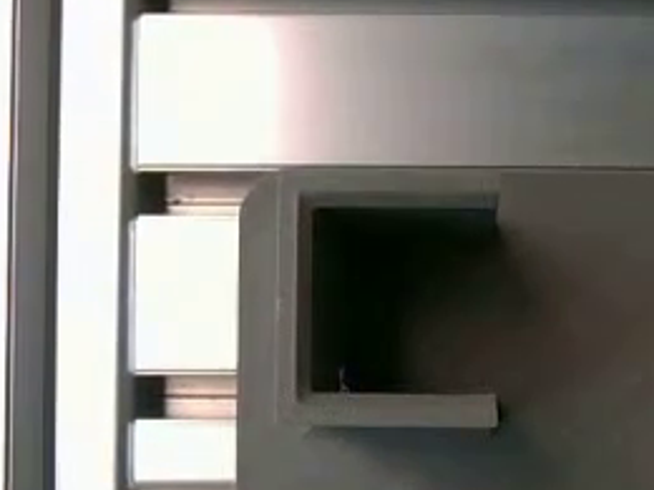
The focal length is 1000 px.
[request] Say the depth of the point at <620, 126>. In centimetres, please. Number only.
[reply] 19.2
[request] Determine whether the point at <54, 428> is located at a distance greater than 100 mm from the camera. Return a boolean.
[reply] True
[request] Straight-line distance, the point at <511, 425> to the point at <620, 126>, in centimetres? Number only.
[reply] 6.2
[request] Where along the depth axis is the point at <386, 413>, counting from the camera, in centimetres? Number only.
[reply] 14.6
